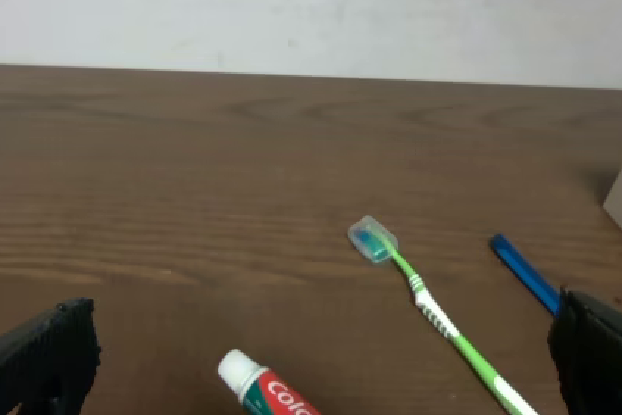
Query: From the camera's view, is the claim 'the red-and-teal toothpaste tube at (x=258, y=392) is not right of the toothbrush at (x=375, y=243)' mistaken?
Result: no
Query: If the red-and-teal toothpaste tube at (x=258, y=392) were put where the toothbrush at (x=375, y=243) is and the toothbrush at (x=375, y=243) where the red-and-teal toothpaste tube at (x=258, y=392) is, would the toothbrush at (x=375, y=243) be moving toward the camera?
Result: yes
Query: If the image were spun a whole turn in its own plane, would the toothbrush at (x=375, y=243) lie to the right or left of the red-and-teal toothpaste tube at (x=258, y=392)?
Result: right
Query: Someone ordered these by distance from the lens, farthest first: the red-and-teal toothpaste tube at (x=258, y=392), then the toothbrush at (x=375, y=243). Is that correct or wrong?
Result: wrong
